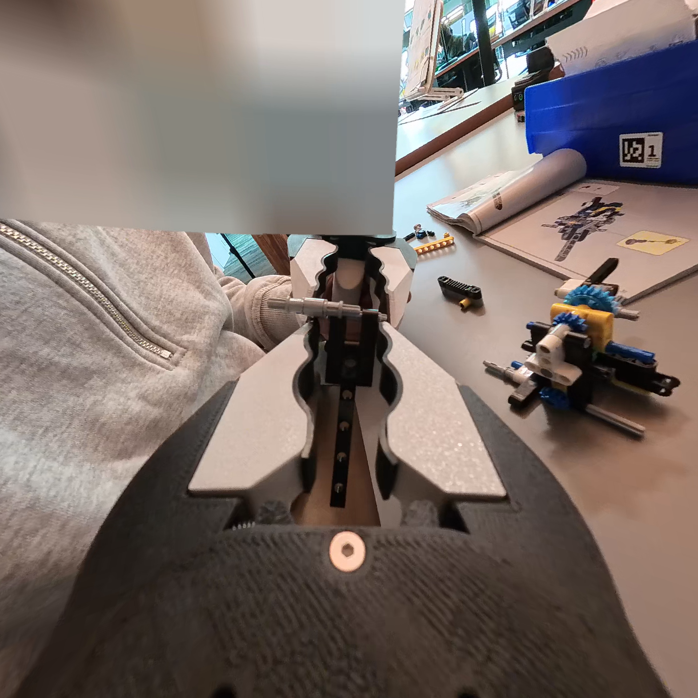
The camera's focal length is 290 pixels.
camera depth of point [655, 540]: 0.114 m
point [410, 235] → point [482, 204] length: 0.123 m
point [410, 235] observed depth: 0.446 m
